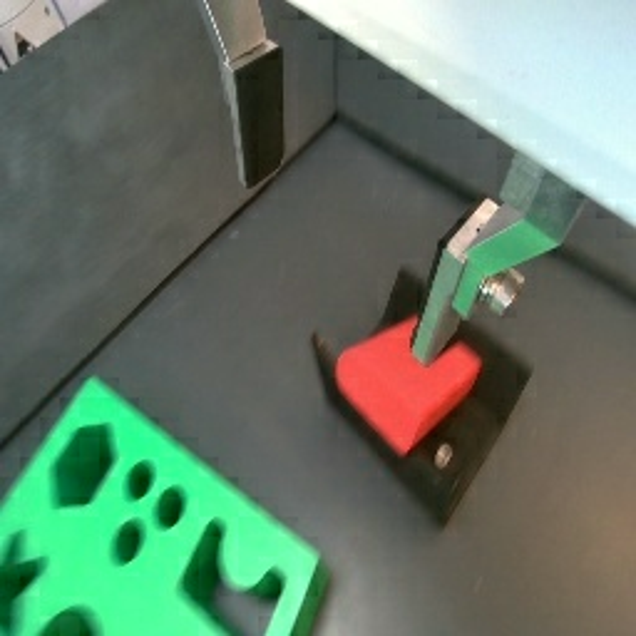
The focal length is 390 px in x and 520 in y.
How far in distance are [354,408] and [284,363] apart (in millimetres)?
93

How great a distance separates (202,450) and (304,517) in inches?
4.03

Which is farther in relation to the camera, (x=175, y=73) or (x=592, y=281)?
(x=175, y=73)

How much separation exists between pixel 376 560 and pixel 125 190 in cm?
36.1

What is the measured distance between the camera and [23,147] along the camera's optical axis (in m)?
0.37

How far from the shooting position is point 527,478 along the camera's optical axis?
28.2 centimetres

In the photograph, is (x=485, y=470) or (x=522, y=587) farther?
(x=485, y=470)

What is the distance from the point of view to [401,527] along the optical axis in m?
0.28

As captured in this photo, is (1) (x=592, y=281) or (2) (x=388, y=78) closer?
(1) (x=592, y=281)

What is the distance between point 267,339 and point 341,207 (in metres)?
0.15

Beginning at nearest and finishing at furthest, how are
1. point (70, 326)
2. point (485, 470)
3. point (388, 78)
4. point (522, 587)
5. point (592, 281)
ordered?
point (522, 587), point (485, 470), point (592, 281), point (70, 326), point (388, 78)

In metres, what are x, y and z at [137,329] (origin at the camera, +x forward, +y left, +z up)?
(0.414, 0.185, -0.007)

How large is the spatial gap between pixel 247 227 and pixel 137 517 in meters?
0.26

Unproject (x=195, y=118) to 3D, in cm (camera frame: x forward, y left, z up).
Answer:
(43.4, 13.0, 17.0)

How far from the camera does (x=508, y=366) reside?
0.946 feet

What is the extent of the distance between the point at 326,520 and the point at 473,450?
11.7 centimetres

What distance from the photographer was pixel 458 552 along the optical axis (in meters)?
0.27

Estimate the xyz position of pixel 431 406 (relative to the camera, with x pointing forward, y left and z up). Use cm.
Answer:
(24.1, -7.5, -4.0)

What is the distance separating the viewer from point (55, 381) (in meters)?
0.39

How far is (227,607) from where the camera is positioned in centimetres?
27.9

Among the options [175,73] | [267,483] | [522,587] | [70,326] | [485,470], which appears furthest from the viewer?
[175,73]

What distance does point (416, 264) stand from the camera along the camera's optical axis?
1.262 feet

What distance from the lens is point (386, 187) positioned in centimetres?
44.0
